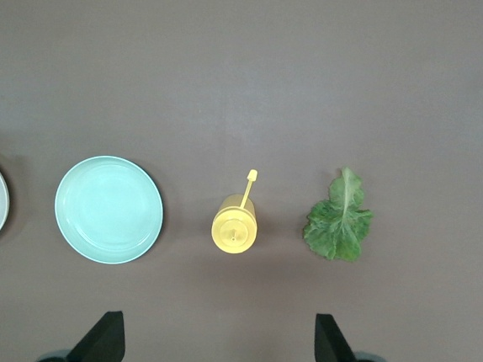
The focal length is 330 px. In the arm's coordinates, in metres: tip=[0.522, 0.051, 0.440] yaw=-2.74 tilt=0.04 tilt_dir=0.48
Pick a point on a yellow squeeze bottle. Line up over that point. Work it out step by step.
Yellow squeeze bottle: pixel (234, 223)
Where the gripper would land: (241, 224)
Error right in the image ≈ -0.010 m
Error up in the image ≈ 0.001 m
Image right, in the arm's axes = (cos(yaw), sin(yaw)) = (cos(-2.74), sin(-2.74)) = (-0.920, -0.391)
Image up, in the arm's axes = (-sin(yaw), cos(yaw)) = (0.391, -0.920)
Move = error right · image right + error up · image up = -0.010 · (-0.920, -0.391) + 0.001 · (0.391, -0.920) = (0.010, 0.003) m
Target = tip + move = (0.522, 0.051) + (0.010, 0.003) = (0.532, 0.054) m
Distance to move = √(0.010² + 0.003²) = 0.010 m
Lined up to begin with (within 0.02 m)? 0.010 < 0.02, so yes
